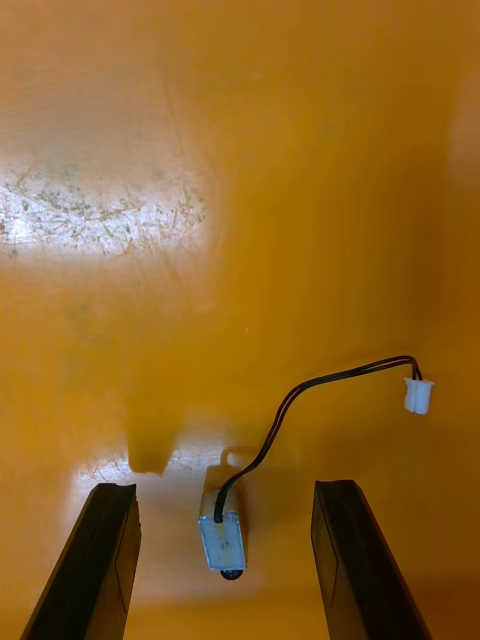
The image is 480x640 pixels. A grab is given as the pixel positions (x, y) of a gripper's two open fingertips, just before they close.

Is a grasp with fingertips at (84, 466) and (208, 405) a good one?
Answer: No

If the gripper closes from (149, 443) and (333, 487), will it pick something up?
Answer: No

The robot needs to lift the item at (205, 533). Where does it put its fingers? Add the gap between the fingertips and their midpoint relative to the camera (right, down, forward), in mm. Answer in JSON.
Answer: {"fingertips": [[162, 522], [280, 520]], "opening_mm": 34, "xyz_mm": [-3, 61, 113]}

